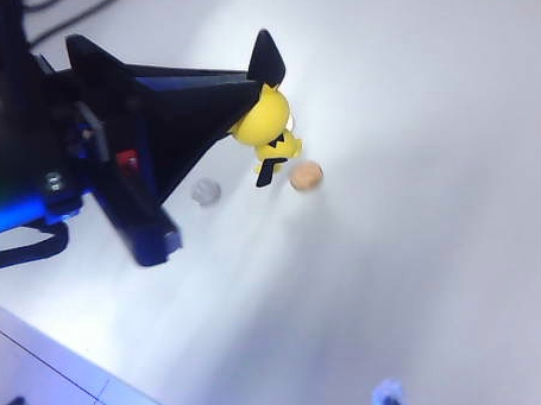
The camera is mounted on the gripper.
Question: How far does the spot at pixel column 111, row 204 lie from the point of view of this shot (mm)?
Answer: The spot at pixel column 111, row 204 sits about 202 mm away.

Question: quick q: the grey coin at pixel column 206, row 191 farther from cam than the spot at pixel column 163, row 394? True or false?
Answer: true

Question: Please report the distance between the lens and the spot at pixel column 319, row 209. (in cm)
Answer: 31.3 cm or so.

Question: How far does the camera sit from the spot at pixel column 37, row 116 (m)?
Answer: I'd say 0.194 m.

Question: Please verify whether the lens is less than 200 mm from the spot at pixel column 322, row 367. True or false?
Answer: false

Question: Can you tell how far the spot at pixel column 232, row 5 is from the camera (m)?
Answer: Approximately 0.414 m.

